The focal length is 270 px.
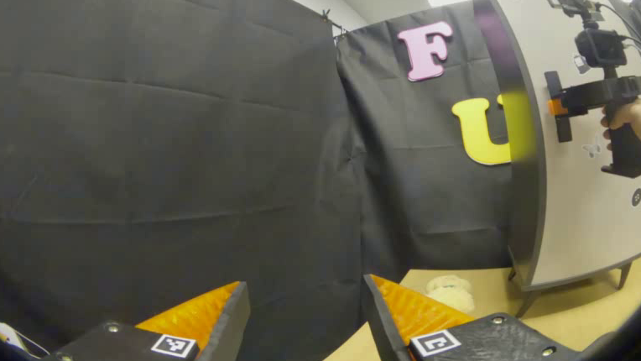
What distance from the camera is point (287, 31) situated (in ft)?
3.45

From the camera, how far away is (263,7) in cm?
93.1

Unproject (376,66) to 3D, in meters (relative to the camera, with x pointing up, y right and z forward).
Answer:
(0.674, 0.311, 1.287)

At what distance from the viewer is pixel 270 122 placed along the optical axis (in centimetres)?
91.4

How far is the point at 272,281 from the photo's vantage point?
84.3 cm

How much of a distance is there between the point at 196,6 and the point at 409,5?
328.3 centimetres

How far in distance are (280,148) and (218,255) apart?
1.548ft

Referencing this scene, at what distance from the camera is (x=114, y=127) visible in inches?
19.20

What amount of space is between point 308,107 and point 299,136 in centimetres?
17.3

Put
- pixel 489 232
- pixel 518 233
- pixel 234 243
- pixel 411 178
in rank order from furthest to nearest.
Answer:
pixel 411 178 > pixel 489 232 > pixel 234 243 > pixel 518 233

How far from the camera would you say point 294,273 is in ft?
3.02

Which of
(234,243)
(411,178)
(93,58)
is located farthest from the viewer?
(411,178)

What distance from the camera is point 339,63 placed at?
138.1cm

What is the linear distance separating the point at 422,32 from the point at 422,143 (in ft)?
2.37

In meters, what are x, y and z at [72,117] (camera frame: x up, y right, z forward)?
(0.131, -0.558, 0.395)

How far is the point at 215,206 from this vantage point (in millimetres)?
713

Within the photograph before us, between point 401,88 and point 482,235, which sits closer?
point 482,235

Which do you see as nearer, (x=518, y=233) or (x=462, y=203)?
(x=518, y=233)

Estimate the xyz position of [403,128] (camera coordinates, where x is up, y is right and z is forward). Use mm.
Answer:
(259, 386, 1175)

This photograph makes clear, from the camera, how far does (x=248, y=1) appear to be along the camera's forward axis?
858 millimetres

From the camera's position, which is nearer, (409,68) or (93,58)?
(93,58)

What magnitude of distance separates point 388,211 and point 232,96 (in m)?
0.84

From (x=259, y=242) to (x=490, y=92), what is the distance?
1165 mm
